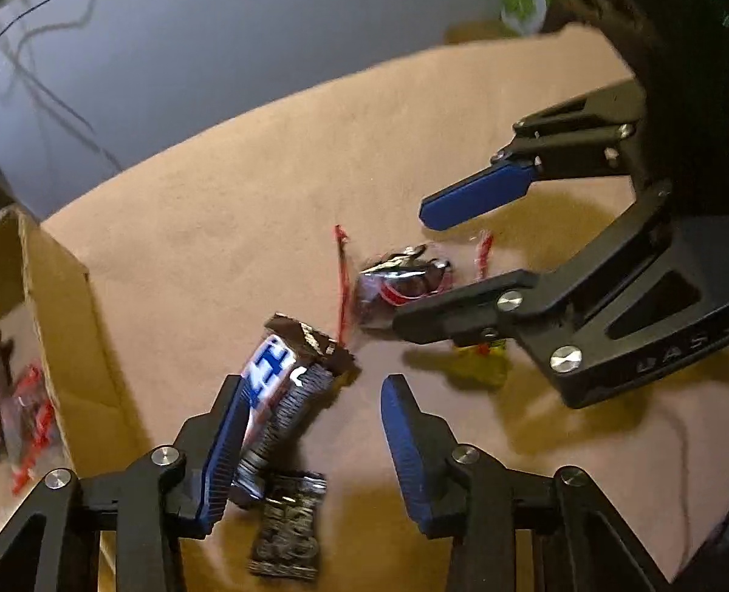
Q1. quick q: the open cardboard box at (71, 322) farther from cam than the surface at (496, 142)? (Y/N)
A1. N

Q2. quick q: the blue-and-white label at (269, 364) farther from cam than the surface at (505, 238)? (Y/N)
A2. N

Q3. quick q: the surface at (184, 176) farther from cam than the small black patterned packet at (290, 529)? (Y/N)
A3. Y

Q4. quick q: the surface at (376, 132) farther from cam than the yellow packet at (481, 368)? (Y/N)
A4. Y

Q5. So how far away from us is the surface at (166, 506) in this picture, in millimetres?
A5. Looks like 62 mm.

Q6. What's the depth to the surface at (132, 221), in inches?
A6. It's 7.7 in away.

